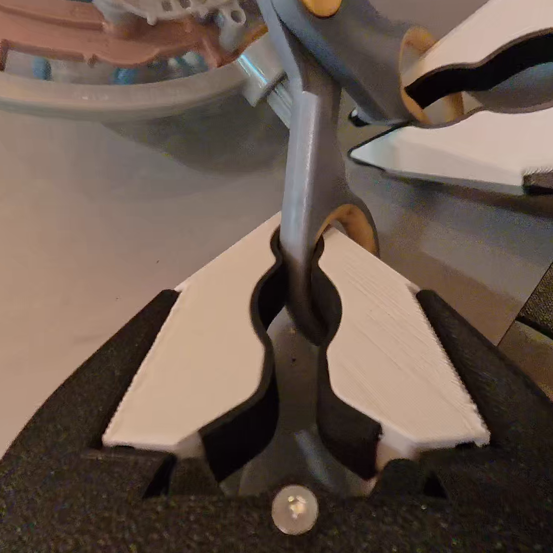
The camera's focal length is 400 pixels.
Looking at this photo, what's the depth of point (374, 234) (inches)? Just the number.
5.2

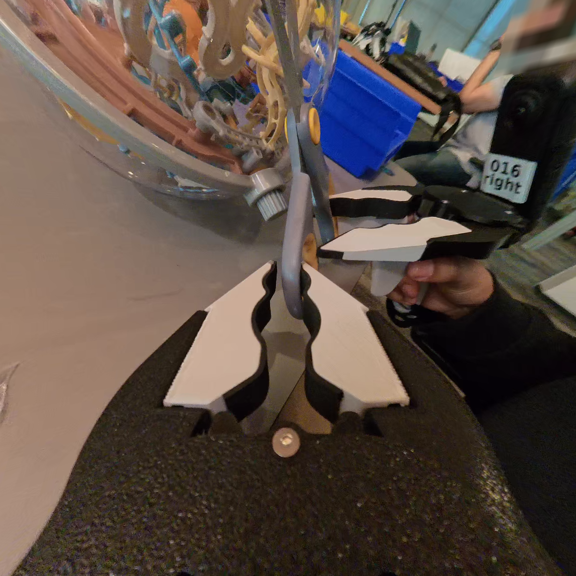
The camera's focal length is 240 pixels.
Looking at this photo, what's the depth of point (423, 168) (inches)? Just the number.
58.8

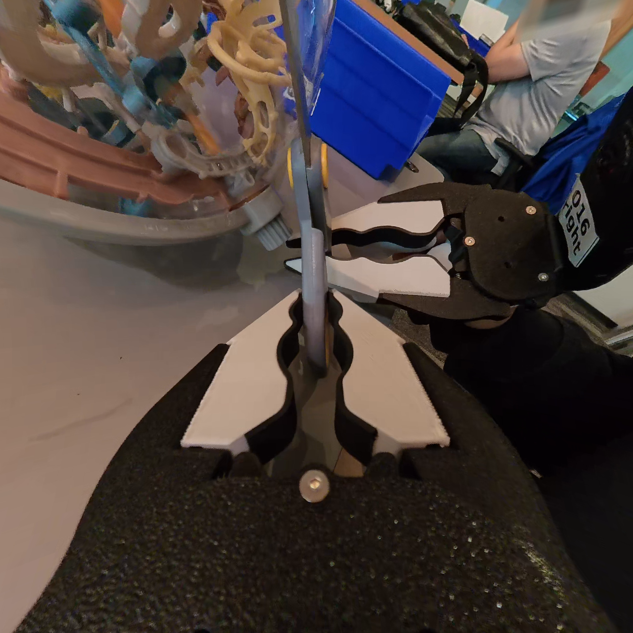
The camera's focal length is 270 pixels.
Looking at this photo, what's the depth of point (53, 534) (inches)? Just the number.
3.6

